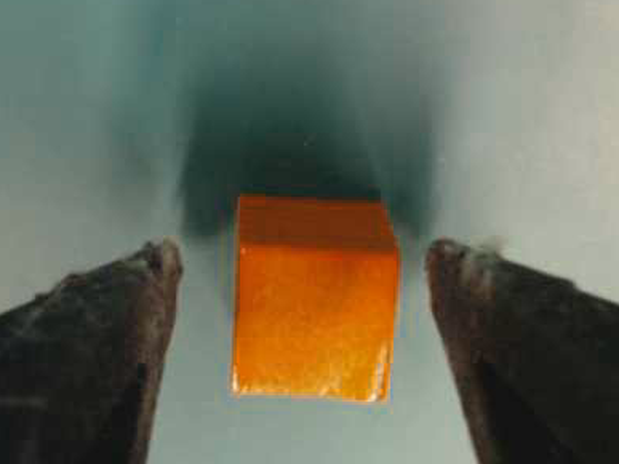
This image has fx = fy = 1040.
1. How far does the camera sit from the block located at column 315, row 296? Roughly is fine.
It's 0.16 m away.
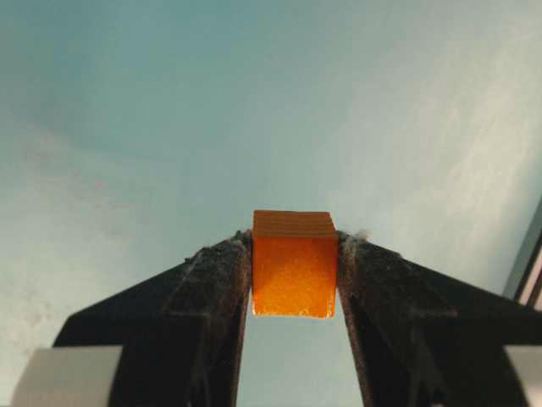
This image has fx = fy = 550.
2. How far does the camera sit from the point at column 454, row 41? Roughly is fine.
It's 0.36 m away.
